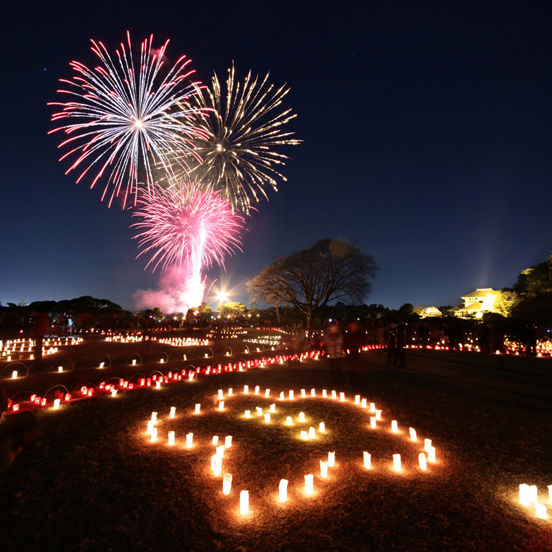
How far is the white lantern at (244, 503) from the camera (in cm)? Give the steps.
Opposite edges: (244, 490), (244, 514)
Real size ≈ 31.7 cm
Size in the image = 514 - 490 = 24 px
Focal length ≈ 320 px
Depth = focal length * real size / size in the image = 320 * 31.7 / 24 = 422.7 cm
